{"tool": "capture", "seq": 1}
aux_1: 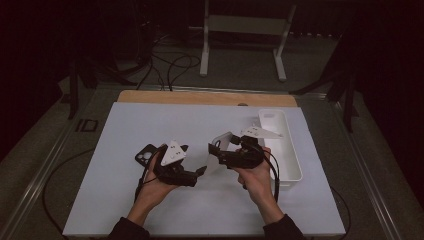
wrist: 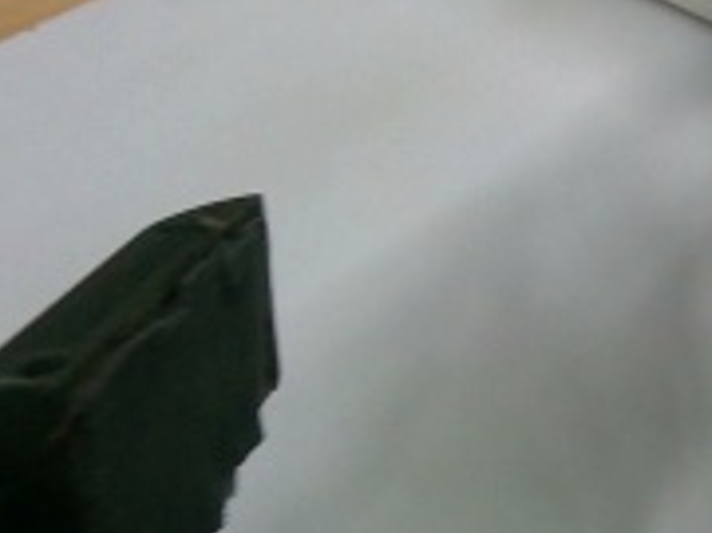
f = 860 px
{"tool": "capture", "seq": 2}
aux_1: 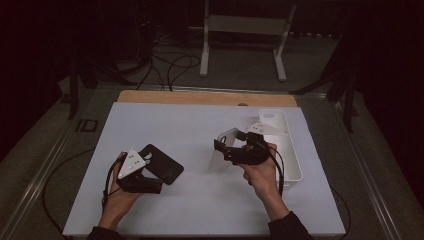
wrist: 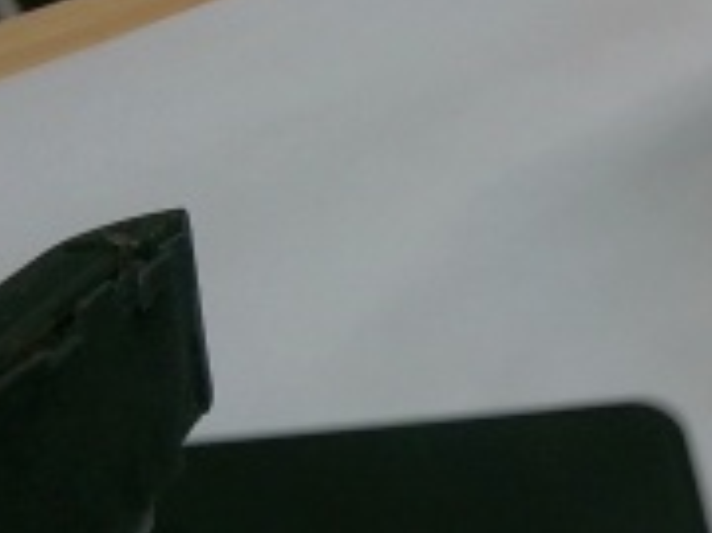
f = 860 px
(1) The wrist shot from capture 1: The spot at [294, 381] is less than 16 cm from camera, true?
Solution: no
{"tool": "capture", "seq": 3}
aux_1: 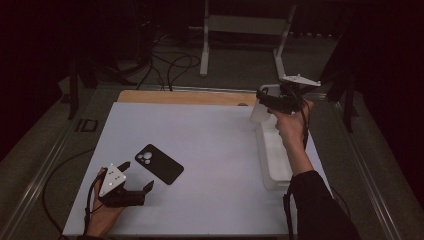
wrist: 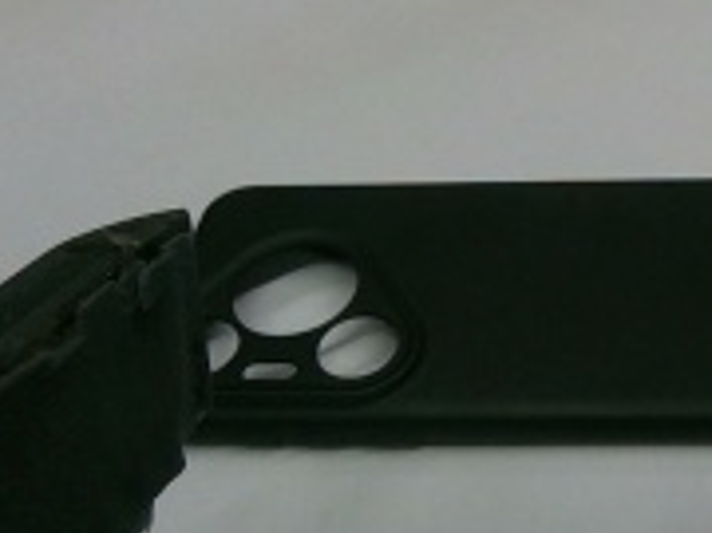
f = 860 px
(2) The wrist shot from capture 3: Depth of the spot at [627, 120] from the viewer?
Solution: 24.9 cm
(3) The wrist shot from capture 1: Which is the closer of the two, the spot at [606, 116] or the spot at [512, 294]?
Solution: the spot at [512, 294]
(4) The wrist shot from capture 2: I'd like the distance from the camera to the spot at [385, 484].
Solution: 20.5 cm
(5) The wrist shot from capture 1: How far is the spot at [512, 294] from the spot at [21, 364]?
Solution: 20.1 cm
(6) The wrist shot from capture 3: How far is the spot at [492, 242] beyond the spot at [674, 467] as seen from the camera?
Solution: 4.0 cm
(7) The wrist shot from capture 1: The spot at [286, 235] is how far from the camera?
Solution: 29.0 cm
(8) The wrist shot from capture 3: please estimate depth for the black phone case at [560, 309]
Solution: 18.8 cm
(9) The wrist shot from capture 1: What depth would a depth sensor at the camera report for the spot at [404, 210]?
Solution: 28.9 cm
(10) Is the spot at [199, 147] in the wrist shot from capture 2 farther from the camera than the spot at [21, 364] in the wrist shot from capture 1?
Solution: yes
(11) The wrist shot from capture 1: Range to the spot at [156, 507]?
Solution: 7.6 cm
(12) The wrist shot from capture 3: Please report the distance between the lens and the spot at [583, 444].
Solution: 17.5 cm
